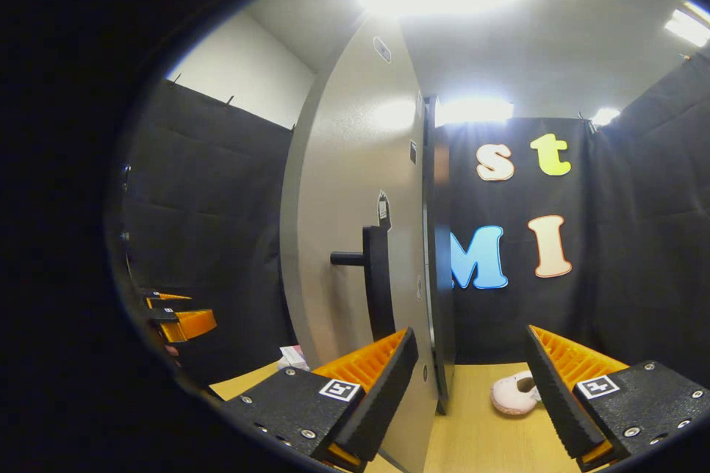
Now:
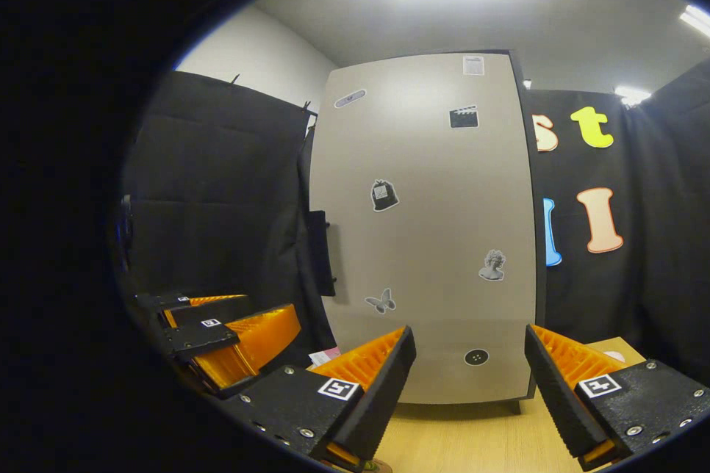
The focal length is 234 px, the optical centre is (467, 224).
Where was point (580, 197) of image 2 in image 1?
[531, 224]
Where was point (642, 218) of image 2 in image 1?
[593, 244]
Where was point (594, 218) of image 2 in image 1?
[544, 244]
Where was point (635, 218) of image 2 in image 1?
[586, 244]
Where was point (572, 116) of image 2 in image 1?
[532, 144]
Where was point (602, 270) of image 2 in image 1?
[549, 294]
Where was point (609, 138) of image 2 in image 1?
[567, 165]
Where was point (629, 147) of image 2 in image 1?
[587, 174]
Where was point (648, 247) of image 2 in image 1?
[598, 272]
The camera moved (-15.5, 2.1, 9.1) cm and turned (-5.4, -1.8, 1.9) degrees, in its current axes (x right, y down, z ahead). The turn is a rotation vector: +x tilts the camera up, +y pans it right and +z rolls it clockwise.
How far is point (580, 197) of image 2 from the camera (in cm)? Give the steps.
Same point in image 1: (531, 224)
Lens distortion: too large to triangulate
Depth ≈ 83.6 cm
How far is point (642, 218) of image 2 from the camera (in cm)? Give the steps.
Same point in image 1: (593, 244)
Lens distortion: too large to triangulate
Depth ≈ 76.9 cm
